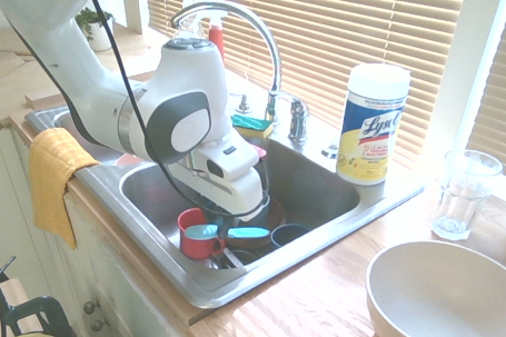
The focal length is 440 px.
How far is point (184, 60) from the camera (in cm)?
54.0
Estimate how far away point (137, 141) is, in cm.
52.9
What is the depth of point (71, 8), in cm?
38.5
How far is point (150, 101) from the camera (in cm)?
51.8
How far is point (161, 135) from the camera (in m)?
0.516
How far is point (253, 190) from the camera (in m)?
0.638
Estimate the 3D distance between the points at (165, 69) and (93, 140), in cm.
14.2
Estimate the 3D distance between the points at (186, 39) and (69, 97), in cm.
16.9
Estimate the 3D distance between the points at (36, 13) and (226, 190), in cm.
35.6
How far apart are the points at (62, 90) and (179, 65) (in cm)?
15.1
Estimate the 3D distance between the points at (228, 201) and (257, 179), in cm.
6.1
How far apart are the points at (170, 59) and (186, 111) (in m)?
0.075
